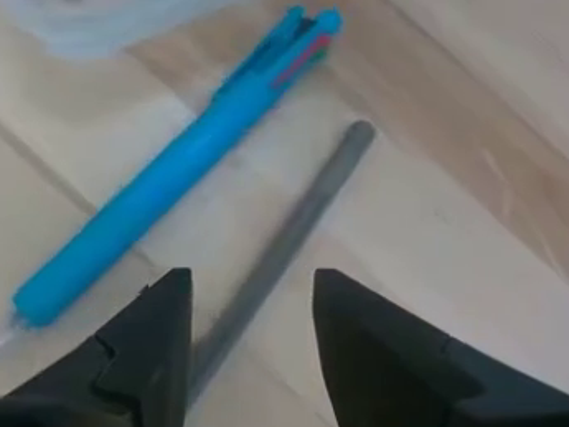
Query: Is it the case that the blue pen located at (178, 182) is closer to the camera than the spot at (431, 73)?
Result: Yep.
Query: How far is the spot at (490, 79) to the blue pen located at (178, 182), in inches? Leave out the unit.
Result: 4.6
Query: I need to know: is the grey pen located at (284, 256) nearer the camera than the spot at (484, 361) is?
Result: Nope.
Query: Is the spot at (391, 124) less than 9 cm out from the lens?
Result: Nope.
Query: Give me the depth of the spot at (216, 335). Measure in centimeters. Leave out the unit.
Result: 15.9
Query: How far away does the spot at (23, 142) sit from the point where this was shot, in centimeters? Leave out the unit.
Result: 15.2
